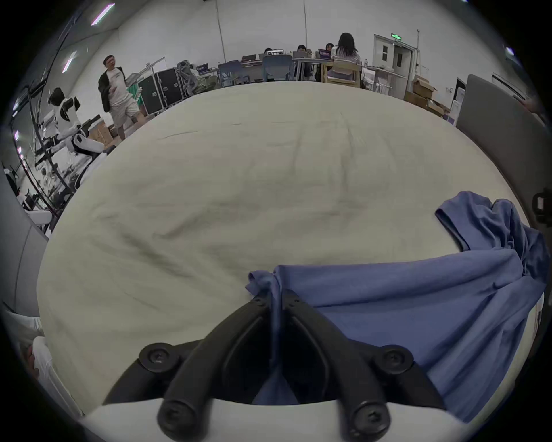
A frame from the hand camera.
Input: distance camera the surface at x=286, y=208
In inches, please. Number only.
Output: 5.8
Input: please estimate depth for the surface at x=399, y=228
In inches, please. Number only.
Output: 5.0
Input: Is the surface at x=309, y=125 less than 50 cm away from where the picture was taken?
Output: yes
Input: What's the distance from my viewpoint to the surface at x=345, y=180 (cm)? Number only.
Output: 16.6
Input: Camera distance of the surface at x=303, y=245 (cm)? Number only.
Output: 12.5
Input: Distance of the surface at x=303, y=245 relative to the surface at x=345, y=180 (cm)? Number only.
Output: 9.4
